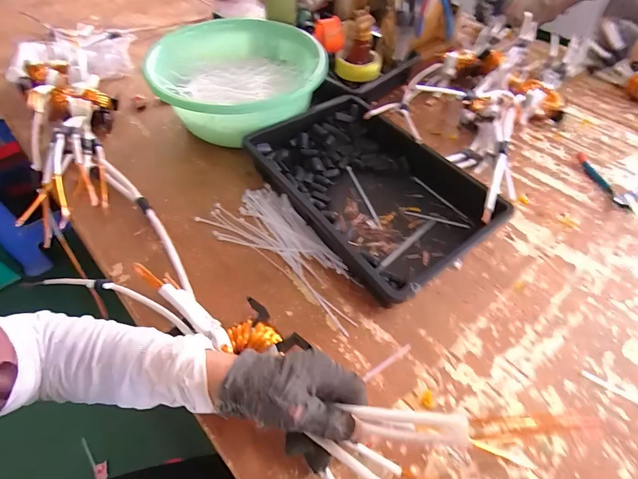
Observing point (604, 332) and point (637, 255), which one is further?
point (637, 255)

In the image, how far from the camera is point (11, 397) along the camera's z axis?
11.34 inches

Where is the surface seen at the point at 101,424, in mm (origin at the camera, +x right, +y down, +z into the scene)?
(-628, 532, 980)

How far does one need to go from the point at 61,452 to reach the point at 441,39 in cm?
152.6

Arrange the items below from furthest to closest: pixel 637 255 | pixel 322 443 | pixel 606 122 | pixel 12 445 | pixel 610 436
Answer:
pixel 12 445 → pixel 606 122 → pixel 637 255 → pixel 610 436 → pixel 322 443

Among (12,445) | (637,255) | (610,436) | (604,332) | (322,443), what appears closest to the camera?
(322,443)

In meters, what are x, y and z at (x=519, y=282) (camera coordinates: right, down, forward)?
(0.284, 0.061, 0.479)

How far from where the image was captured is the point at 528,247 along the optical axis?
517mm

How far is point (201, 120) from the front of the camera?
54.8 cm

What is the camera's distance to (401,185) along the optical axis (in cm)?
57.7

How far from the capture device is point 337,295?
1.501ft

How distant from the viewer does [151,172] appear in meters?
0.595

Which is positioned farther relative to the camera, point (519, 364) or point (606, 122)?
point (606, 122)

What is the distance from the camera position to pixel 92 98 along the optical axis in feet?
2.088

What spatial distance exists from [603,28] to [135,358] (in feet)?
3.647

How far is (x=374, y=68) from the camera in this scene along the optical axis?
2.333ft

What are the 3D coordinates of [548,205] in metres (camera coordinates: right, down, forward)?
(0.390, -0.058, 0.573)

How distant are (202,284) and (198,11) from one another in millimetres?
850

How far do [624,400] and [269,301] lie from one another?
0.429 m

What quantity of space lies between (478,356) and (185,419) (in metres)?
0.952

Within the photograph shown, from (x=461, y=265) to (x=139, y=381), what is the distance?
41.9 cm

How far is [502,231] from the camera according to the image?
1.723ft

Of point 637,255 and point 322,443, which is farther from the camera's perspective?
point 637,255
